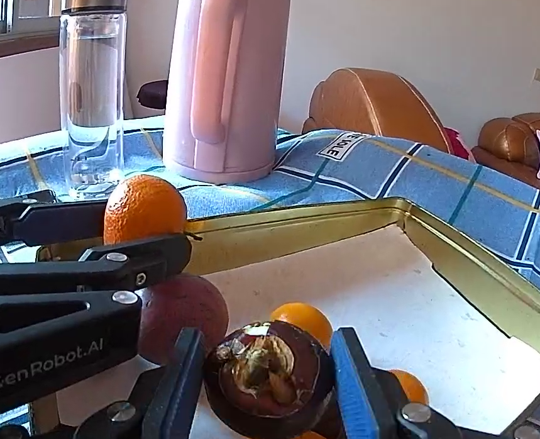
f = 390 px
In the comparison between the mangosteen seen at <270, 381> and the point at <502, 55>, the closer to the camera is the mangosteen seen at <270, 381>.
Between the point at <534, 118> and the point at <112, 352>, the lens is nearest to the point at <112, 352>.
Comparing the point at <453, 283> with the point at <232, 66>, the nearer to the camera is the point at <453, 283>.
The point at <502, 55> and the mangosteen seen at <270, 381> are 284.2 centimeters apart.
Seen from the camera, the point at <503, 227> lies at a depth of 32.8 centimeters.
